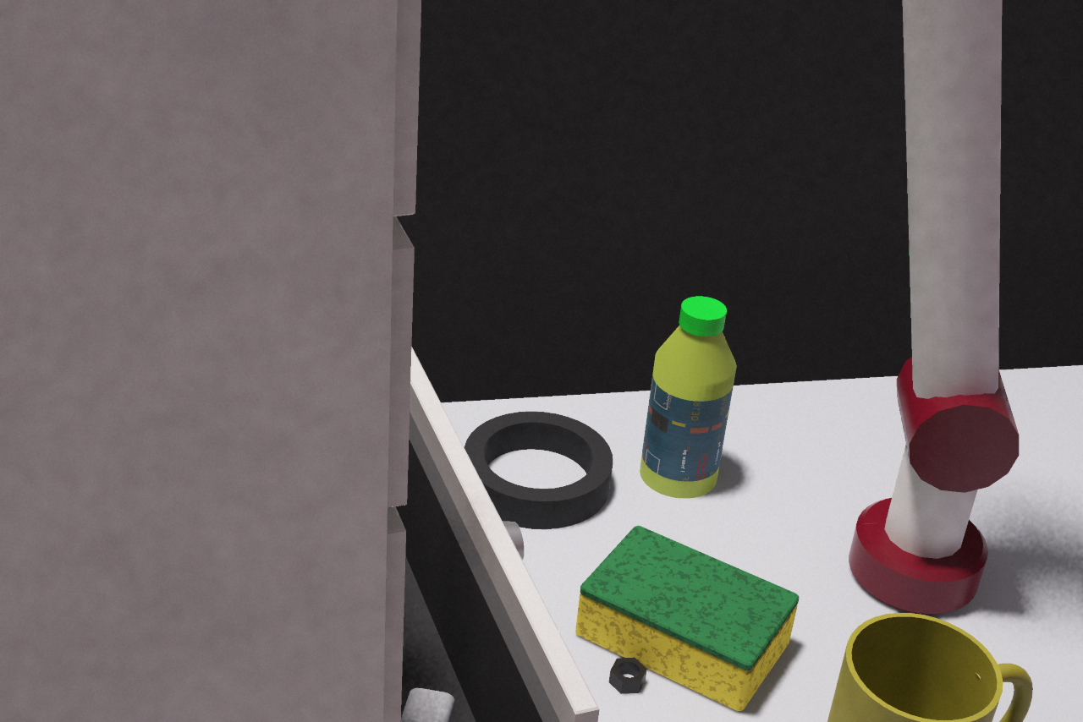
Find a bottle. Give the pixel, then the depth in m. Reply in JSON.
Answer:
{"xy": [689, 403], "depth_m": 0.981}

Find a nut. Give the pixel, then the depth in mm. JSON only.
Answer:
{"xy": [629, 669], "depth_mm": 876}

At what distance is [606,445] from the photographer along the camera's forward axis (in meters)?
1.029

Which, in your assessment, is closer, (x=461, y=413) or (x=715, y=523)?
(x=715, y=523)

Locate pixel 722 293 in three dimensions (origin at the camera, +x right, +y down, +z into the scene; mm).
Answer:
(162, -60, 1313)

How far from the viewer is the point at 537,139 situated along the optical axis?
1.191 m

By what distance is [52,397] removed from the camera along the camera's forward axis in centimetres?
48.2

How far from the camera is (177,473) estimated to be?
1.689 feet

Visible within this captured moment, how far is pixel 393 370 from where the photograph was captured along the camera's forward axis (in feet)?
1.768

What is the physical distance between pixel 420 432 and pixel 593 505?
0.161m

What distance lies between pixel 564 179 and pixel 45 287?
78.7 centimetres

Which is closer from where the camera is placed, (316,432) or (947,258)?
(316,432)

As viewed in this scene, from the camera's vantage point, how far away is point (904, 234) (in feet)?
4.325

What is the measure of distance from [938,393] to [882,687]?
0.177 meters

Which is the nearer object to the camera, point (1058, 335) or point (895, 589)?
point (895, 589)

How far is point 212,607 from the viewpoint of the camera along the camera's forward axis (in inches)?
21.79

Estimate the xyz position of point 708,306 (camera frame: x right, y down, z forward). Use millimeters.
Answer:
(111, -36, 974)

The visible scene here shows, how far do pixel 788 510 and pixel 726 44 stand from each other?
391mm

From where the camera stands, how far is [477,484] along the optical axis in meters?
0.817
